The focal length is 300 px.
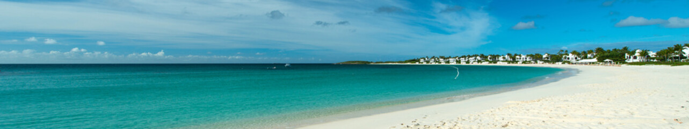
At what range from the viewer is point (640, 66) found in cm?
6231

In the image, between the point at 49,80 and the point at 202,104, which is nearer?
the point at 202,104

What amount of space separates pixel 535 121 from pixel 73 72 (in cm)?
8687

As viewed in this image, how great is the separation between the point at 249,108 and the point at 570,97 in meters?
14.5

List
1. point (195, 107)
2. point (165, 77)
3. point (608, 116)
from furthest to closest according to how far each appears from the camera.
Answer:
point (165, 77)
point (195, 107)
point (608, 116)

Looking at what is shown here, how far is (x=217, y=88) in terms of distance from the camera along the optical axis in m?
25.2

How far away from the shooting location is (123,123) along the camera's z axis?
34.5 ft

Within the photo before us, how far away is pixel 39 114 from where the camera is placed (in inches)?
486

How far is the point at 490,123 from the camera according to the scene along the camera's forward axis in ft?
26.2

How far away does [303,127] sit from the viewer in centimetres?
948

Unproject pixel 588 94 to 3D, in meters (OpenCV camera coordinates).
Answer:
(11.73, 1.43, 14.42)

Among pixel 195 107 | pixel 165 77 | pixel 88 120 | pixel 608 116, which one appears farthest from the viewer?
pixel 165 77

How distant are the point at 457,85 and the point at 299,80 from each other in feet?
60.4

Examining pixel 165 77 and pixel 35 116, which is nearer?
pixel 35 116

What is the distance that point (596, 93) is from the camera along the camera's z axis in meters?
14.5

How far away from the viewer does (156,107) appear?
14.2 m

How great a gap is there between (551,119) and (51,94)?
2823 cm

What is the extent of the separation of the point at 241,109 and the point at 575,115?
482 inches

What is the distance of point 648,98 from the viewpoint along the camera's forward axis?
11.9 meters

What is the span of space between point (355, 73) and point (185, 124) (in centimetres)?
5100

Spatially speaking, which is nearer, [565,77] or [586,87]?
[586,87]

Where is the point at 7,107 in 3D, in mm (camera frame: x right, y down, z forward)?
(-16144, 2073, 14375)

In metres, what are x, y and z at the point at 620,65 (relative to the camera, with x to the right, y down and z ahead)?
(71.01, 0.21, 77.12)
